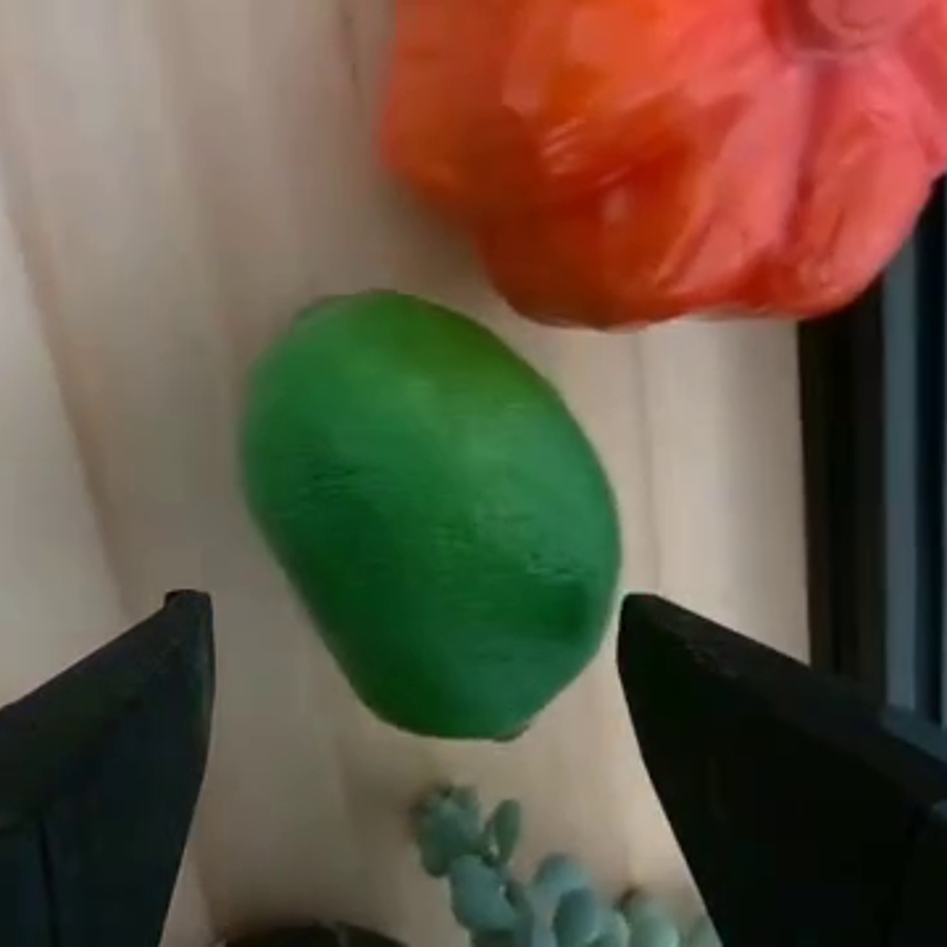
Scanning the photo bottom row first and moving up, which gets encountered later, the orange fruit located at (701, 132) or the green lime?
the orange fruit
Suppose a tracker confused the two and placed the green lime at the orange fruit located at (701, 132)'s location. In the image, is its error toward the left or right?
right
Panning a tight window horizontally from the green lime toward the orange fruit located at (701, 132): is that a pan to the left or right?
right
